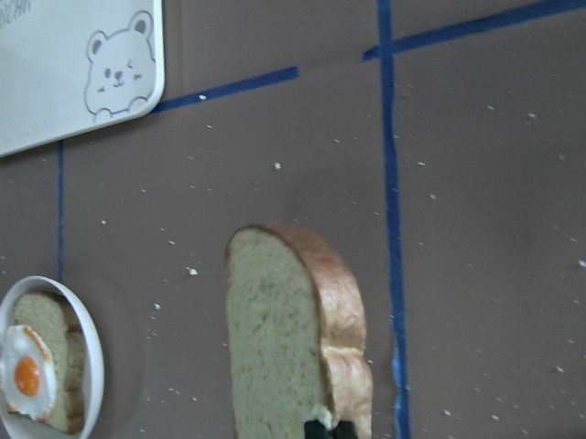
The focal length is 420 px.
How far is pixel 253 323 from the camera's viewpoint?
193mm

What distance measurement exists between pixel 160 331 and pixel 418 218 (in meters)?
0.269

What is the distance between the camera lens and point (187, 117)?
1.312ft

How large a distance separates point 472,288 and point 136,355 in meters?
0.326

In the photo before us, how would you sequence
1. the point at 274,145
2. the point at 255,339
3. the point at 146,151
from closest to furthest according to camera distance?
the point at 255,339
the point at 274,145
the point at 146,151

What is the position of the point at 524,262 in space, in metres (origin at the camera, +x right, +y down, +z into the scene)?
(0.140, 0.027, 0.258)

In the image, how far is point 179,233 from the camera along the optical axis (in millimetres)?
401

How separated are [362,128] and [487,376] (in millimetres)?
187

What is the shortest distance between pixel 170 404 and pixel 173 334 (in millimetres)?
67

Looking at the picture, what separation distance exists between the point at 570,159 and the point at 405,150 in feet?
0.323

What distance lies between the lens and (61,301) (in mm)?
457

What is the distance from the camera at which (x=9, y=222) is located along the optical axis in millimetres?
552

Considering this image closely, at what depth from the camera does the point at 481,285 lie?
0.269 m

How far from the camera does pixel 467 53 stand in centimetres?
27.8

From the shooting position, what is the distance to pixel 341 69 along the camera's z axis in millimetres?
322

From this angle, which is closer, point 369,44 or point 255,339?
point 255,339

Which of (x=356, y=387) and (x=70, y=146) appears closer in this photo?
(x=356, y=387)

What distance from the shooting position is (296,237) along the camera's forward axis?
17.7 centimetres

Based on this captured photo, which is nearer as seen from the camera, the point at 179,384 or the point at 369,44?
the point at 369,44

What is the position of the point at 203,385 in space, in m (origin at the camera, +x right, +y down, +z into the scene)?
(-0.081, 0.151, 0.381)

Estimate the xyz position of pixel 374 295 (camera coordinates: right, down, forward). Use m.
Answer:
(0.058, 0.056, 0.304)

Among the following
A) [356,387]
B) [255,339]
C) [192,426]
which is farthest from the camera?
[192,426]

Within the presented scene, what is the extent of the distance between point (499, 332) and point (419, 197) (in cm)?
9.9
